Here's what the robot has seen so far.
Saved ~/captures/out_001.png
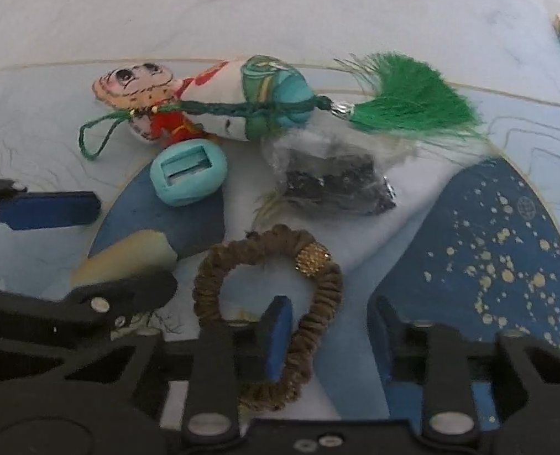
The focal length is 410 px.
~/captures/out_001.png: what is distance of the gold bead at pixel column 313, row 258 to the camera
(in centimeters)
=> 17.4 centimeters
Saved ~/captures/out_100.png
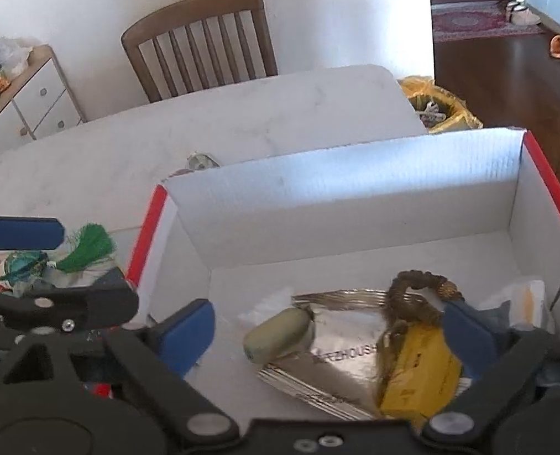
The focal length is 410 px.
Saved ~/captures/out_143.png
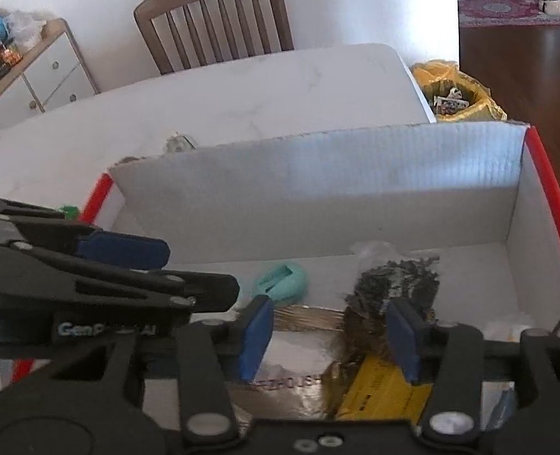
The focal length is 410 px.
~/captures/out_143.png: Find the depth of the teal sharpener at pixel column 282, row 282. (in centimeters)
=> 28.2 centimeters
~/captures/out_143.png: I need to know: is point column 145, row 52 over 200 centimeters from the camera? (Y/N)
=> N
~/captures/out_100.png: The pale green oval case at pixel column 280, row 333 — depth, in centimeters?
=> 27.1 centimeters
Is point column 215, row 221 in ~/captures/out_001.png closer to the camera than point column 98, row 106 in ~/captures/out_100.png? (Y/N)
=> Y
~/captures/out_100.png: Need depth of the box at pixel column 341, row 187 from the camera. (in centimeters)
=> 30.4 centimeters
